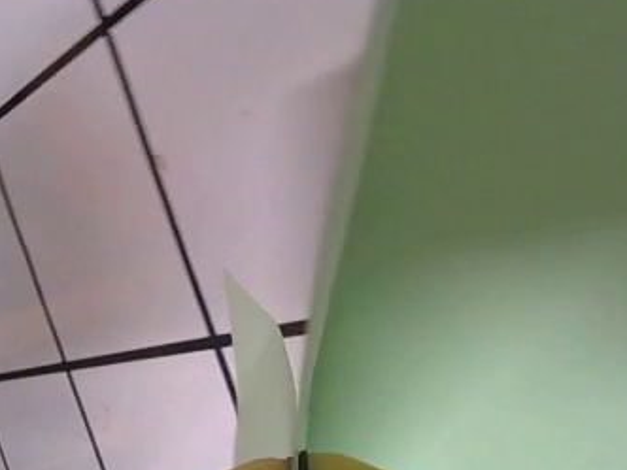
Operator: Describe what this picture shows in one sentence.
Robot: A large, smooth green sheet-like object fills the right side, with a thin pale pointed piece beside it, above white tiles with dark grout lines, and bits of yellow show at the bottom edge.
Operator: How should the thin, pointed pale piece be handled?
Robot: Gently, without bending or creasing it.
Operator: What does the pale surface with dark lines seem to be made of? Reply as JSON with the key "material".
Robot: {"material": "ceramic tile"}
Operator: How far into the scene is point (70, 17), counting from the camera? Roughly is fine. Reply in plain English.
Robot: Point (70, 17) has a depth from the camera of 23 centimeters.
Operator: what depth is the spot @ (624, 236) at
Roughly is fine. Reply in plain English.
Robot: The z-distance from the camera to the spot @ (624, 236) is 13 centimeters.
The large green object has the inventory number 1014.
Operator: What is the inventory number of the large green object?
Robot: Its inventory number is 1014.
